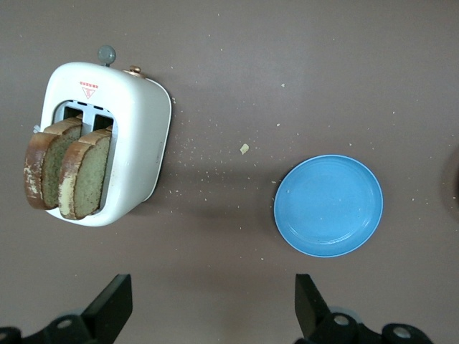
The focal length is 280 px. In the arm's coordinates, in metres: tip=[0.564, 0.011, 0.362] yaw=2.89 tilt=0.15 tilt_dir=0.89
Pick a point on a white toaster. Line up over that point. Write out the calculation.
White toaster: at (122, 99)
Where the gripper would land: (238, 163)
Gap right in the image ~ -0.140 m
Gap up in the image ~ 0.114 m
Image right, in the arm's axes = (cos(yaw), sin(yaw)) = (cos(2.89), sin(2.89)) = (-0.969, 0.249)
Image up, in the arm's axes = (-sin(yaw), cos(yaw)) = (-0.249, -0.969)
Move = gap right * image right + gap up * image up = -0.140 * (-0.969, 0.249) + 0.114 * (-0.249, -0.969) = (0.107, -0.145) m
Goal = tip + move = (0.564, 0.011) + (0.107, -0.145) = (0.671, -0.134) m
Distance to move = sqrt(0.107**2 + (-0.145)**2) = 0.180 m
Lined up before moving (within 0.02 m)? 0.180 >= 0.02, so no
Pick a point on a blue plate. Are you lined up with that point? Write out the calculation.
Blue plate: at (328, 198)
Where the gripper would land: (238, 163)
Gap right in the image ~ 0.168 m
Gap up in the image ~ -0.068 m
Image right, in the arm's axes = (cos(yaw), sin(yaw)) = (cos(2.89), sin(2.89)) = (-0.969, 0.249)
Image up, in the arm's axes = (-sin(yaw), cos(yaw)) = (-0.249, -0.969)
Move = gap right * image right + gap up * image up = 0.168 * (-0.969, 0.249) + (-0.068) * (-0.249, -0.969) = (-0.146, 0.108) m
Goal = tip + move = (0.564, 0.011) + (-0.146, 0.108) = (0.418, 0.119) m
Distance to move = sqrt((-0.146)**2 + 0.108**2) = 0.182 m
Lined up (within 0.02 m)? 0.182 >= 0.02, so no
